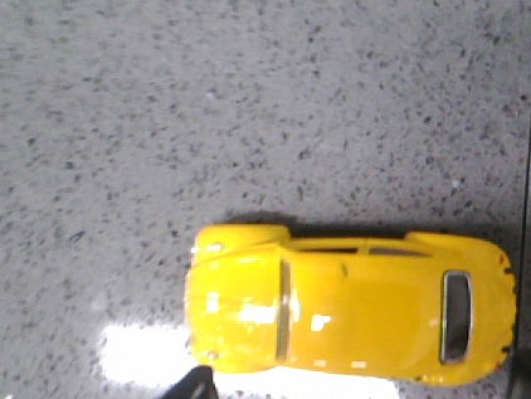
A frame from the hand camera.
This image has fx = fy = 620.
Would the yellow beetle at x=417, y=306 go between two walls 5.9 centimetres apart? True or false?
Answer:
true
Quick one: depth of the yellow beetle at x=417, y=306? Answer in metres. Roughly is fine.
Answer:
0.18 metres
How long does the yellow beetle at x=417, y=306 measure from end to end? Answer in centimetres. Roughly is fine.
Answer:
10 centimetres
